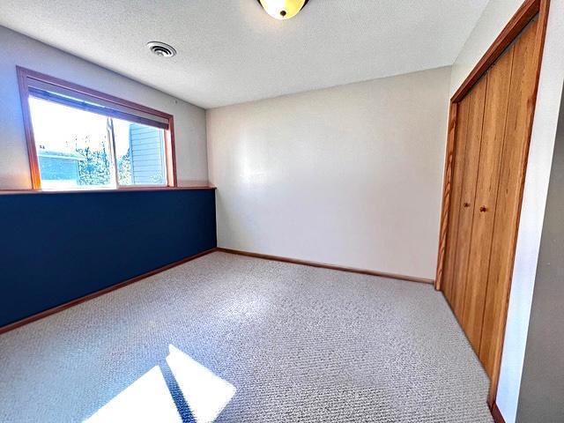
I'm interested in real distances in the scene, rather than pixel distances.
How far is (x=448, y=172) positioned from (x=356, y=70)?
145 cm

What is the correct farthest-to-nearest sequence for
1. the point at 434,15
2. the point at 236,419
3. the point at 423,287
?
1. the point at 423,287
2. the point at 434,15
3. the point at 236,419

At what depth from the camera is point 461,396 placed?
4.07 feet

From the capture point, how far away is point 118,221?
2.51 metres

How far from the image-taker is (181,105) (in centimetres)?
331

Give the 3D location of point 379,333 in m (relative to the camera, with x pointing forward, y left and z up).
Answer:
(1.77, -0.77, -0.96)

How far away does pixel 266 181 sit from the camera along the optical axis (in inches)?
133

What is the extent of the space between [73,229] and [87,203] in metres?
0.28

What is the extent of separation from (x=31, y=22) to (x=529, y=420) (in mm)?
3790

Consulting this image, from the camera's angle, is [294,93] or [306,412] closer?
[306,412]

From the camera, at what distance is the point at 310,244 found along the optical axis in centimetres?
320

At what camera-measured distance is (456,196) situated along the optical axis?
2170 mm

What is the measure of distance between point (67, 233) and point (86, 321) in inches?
32.7

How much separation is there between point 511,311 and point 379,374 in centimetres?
79

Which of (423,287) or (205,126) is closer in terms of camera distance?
(423,287)

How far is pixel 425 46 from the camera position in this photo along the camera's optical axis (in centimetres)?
198

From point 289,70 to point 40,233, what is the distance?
2790mm

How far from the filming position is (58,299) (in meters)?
2.06

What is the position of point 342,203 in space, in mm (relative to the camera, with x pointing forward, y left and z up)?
(2924, -785, 109)

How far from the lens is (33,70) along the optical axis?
1.91 meters

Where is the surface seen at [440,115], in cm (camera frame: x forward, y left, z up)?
(238, -168, 101)

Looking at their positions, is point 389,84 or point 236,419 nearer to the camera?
point 236,419

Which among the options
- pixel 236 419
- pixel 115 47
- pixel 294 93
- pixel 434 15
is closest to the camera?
pixel 236 419
